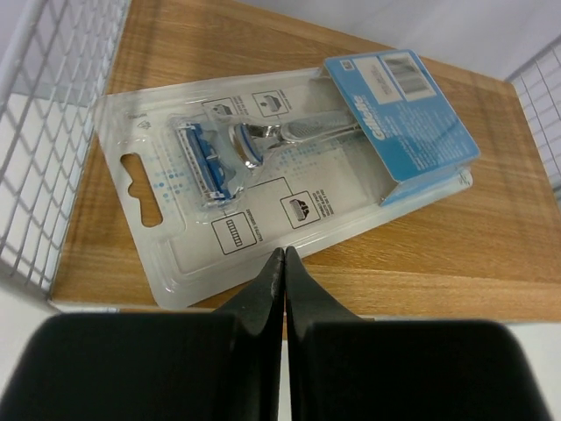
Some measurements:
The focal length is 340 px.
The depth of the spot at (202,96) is 17.6 cm.
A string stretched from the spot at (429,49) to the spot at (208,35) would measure 29.4 cm.
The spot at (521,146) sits 24.9 cm from the camera.
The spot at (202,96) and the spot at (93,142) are 5.7 cm apart.
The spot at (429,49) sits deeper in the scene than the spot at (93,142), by 23.8 cm.
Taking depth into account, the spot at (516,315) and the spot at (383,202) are 9.8 cm apart.
